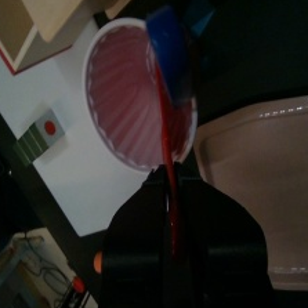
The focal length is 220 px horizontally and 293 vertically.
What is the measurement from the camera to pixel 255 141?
0.813 feet

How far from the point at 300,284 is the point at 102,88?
324 mm

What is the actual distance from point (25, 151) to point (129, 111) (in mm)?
251

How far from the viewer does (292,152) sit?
0.238m

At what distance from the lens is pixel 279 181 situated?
25.7 cm

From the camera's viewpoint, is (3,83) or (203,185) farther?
(3,83)

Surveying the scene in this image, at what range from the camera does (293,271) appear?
0.986 ft

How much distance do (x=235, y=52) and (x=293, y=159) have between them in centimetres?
11.3

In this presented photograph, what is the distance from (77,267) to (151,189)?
545 millimetres

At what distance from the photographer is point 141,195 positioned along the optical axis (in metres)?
0.100

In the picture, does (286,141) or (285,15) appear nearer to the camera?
(285,15)

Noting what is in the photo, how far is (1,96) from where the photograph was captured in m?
0.397

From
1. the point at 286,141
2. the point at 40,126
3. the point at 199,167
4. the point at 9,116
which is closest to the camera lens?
the point at 286,141

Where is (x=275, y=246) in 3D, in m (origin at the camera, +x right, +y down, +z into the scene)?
(0.169, 0.097, 0.297)

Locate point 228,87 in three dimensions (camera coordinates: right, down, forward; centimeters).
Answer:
(8.3, -5.6, 23.9)

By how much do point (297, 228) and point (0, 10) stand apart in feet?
1.332

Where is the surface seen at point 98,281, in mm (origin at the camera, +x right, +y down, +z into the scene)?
(-142, 245, 559)

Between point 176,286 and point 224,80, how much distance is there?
321 mm

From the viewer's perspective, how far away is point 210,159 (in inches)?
11.09

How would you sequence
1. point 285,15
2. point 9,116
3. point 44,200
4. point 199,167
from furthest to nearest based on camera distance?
point 44,200 > point 9,116 > point 199,167 > point 285,15

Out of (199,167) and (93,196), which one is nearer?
(199,167)

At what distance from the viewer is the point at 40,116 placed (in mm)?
351

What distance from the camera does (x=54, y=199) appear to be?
47.5 centimetres
